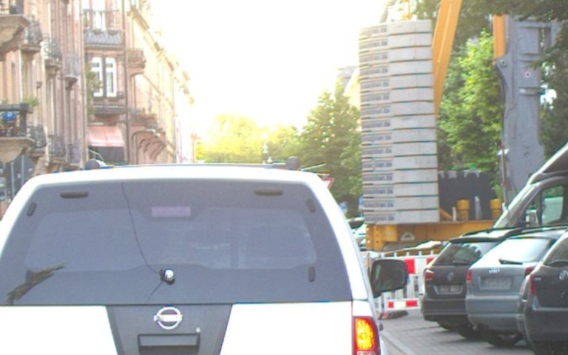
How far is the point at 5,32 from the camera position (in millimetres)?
71959

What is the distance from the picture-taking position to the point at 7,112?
6747cm

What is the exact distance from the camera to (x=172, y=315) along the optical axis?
10.0 m

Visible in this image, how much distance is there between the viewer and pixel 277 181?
1029cm

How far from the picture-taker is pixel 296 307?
10055mm

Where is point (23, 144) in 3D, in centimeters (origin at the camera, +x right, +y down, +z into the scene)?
(-744, -94, 7228)

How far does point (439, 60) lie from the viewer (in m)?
51.1

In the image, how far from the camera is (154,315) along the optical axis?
10.1 metres

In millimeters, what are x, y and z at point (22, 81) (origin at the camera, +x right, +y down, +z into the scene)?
(-8003, -2915, 77596)

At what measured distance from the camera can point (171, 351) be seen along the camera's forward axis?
10043 millimetres

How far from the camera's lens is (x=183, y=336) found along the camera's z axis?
32.9 feet

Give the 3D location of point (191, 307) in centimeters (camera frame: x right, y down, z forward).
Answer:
(-37, 51, 1001)
